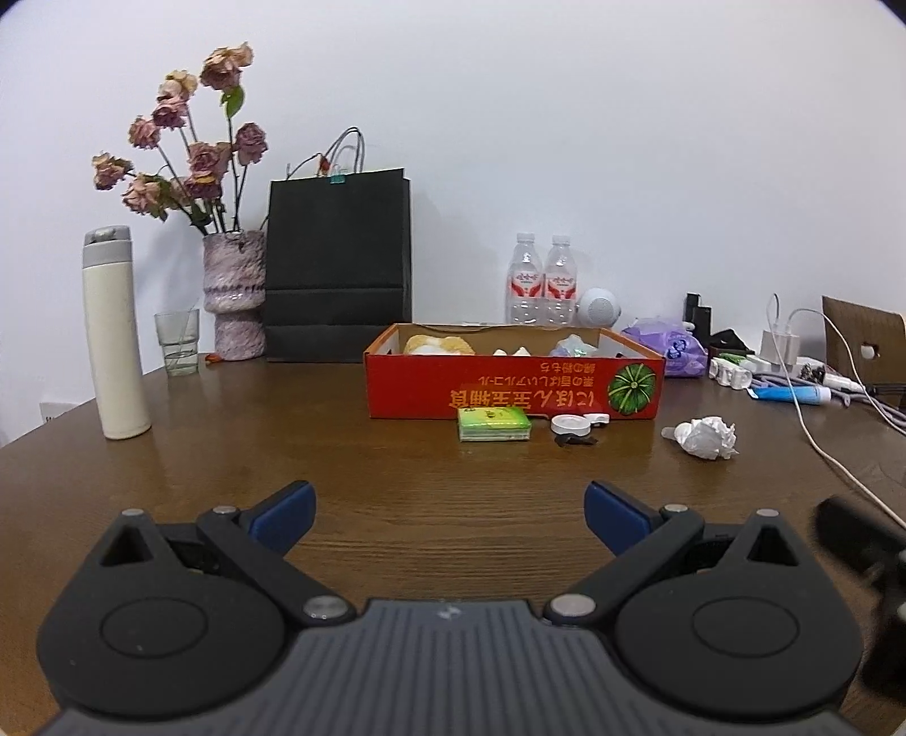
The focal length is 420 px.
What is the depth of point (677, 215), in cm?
73.2
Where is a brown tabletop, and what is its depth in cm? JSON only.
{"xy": [238, 465], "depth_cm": 33.0}
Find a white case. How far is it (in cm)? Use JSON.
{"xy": [578, 422], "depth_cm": 41.2}
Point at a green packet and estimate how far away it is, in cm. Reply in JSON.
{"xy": [494, 425], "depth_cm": 38.3}
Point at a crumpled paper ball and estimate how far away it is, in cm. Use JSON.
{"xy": [706, 436], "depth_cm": 32.5}
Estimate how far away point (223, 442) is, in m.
0.370
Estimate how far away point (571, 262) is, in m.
0.724
